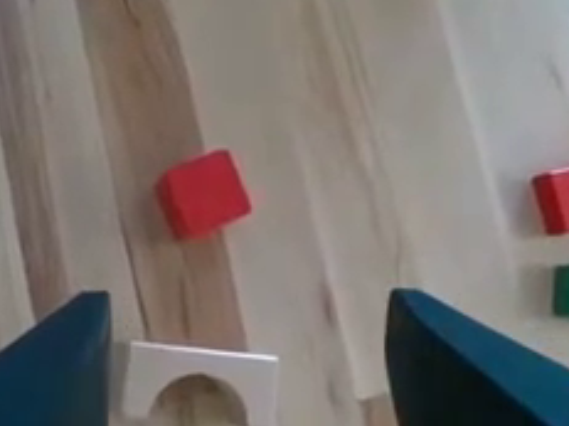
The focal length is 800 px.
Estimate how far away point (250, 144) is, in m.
0.370
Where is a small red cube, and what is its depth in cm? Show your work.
Position in the image: (203, 195)
Edges: (166, 211), (241, 179)
Apparent size = √((241 - 166)² + (211 - 179)²) = 82 px
True size ≈ 3.4 cm
Distance from the camera = focal length · true size / apparent size = 800 · 3.4 / 82 = 33.2 cm
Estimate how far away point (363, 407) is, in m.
0.358
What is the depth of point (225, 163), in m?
0.334
